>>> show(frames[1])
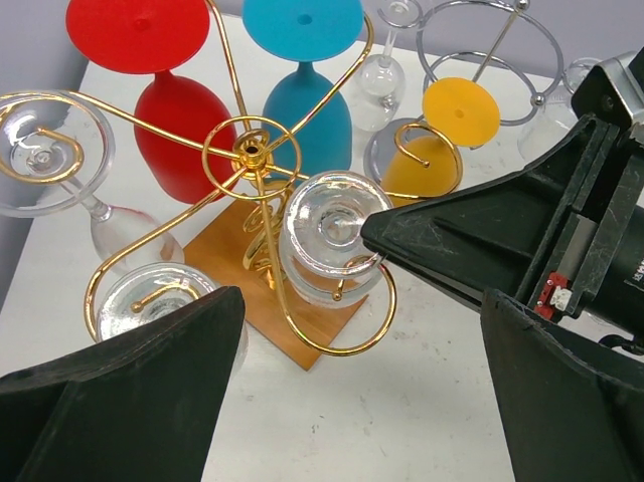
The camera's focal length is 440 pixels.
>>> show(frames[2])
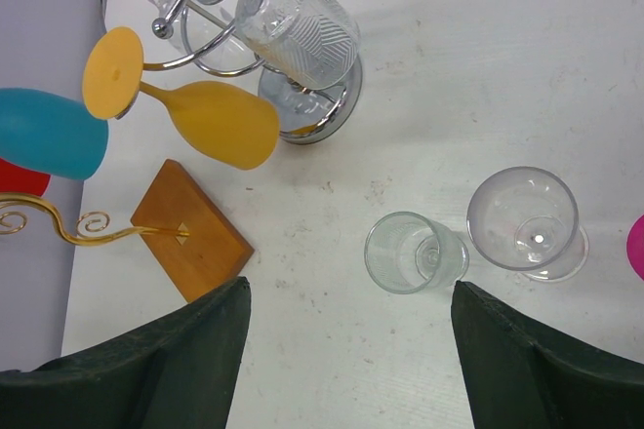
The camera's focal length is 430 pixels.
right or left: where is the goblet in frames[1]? Left
